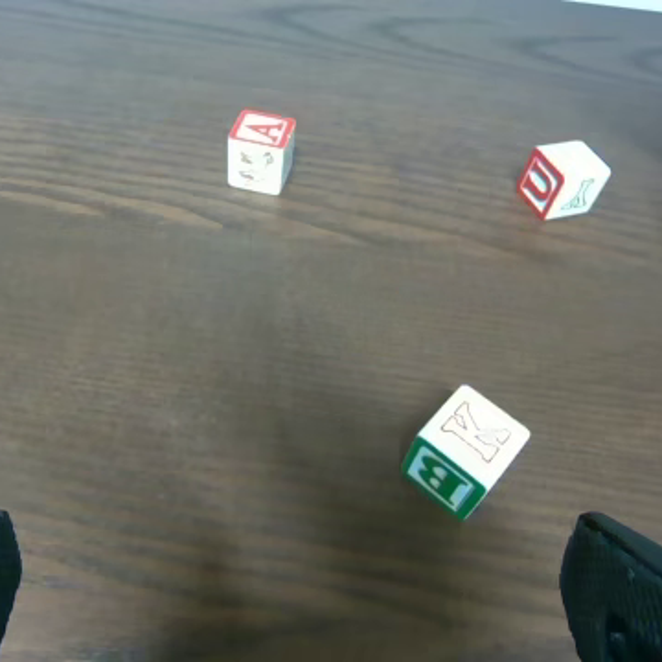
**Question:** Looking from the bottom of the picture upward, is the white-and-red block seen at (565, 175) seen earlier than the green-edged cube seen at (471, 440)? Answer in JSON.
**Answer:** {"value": "no"}

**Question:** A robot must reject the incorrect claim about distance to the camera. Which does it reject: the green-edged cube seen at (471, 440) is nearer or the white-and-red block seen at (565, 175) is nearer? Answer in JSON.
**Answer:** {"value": "the white-and-red block is nearer"}

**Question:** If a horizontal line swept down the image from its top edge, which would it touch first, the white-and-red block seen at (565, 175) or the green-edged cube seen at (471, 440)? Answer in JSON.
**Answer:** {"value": "the white-and-red block"}

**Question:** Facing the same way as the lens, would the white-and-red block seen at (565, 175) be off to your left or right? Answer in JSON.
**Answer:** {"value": "right"}

